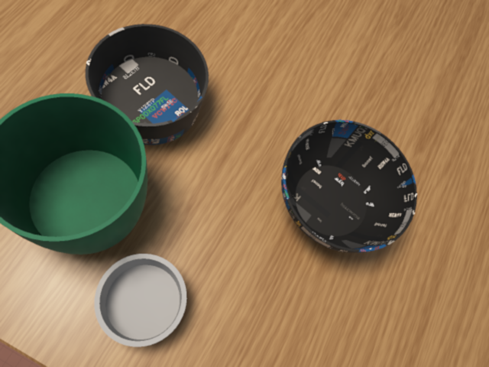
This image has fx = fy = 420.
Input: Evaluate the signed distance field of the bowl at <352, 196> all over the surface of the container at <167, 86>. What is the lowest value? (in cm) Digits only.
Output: 8.2
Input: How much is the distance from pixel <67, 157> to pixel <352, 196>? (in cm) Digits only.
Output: 25.1
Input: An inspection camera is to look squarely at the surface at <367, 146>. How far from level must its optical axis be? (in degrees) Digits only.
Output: 21
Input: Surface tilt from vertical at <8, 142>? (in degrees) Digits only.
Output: 2
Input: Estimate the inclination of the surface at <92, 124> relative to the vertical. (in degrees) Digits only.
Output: 4
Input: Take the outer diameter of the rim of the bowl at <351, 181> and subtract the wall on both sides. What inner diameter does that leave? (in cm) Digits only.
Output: 10.8
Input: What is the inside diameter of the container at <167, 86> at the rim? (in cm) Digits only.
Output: 9.5
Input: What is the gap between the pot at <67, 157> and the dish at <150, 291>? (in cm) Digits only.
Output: 1.4
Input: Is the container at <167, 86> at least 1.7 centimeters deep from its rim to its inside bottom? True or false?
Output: true
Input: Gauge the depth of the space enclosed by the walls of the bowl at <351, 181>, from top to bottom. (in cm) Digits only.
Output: 4.6
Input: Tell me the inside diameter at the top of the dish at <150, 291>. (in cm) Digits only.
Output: 5.8
